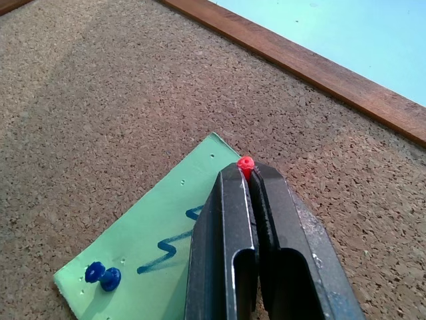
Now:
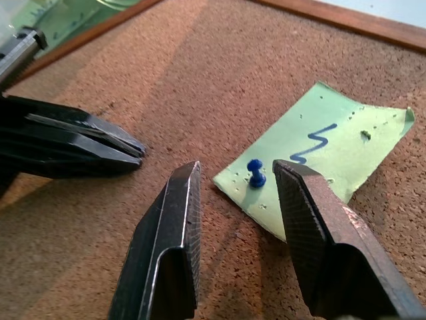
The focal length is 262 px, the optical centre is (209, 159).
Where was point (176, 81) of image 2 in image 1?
[46, 113]
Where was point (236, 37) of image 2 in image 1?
[131, 53]
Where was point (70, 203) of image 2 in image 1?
out of view
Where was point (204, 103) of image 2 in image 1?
[71, 150]
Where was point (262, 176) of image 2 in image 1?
[116, 275]
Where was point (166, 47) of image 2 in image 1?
[45, 59]
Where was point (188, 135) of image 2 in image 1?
[42, 199]
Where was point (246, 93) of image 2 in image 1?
[125, 138]
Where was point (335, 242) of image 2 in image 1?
on the gripper
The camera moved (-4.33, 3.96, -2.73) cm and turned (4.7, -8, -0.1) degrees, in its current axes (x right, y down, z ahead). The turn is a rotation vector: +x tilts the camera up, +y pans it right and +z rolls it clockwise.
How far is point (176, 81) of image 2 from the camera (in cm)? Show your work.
Same point in image 1: (46, 113)
Lens distortion: small
With the camera's turn undone = (46, 113) rotated by (-4.7, 8, 0.1) degrees = (94, 137)
Parallax in x = 94 − 176 = -82 px
Pixels from centre = 94 − 209 = -115 px
Depth = (focal length × move right − pixels from centre × move ahead) / parallax = (262 × (-4.33) − (-115) × (-2.73)) / (-82) = (-1134.46 − 313.95) / (-82) = -1448.41 / (-82) = 17.7 cm
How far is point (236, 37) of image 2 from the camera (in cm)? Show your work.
Same point in image 1: (131, 53)
Lens distortion: small
With the camera's turn undone = (131, 53) rotated by (-4.7, 8, 0.1) degrees = (171, 80)
Parallax in x = 171 − 236 = -65 px
Pixels from centre = 171 − 209 = -38 px
Depth = (focal length × move right − pixels from centre × move ahead) / parallax = (262 × (-4.33) − (-38) × (-2.73)) / (-65) = (-1134.46 − 103.74) / (-65) = -1238.2 / (-65) = 19.0 cm
